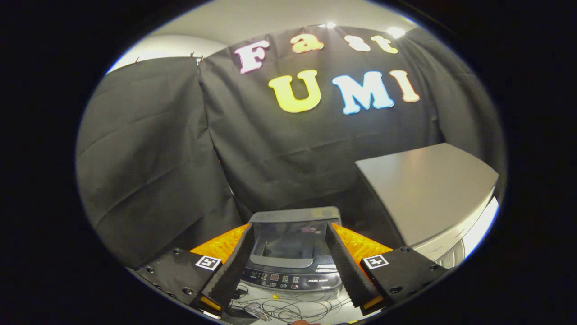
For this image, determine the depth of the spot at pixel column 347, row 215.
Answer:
Approx. 39.8 in.
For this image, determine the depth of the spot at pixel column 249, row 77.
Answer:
Approx. 31.0 in.
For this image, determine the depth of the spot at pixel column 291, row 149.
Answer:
Approx. 36.8 in.
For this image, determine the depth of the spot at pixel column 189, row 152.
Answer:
Approx. 27.4 in.
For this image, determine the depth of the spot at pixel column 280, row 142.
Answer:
Approx. 36.5 in.
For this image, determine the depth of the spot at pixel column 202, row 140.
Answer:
Approx. 30.5 in.
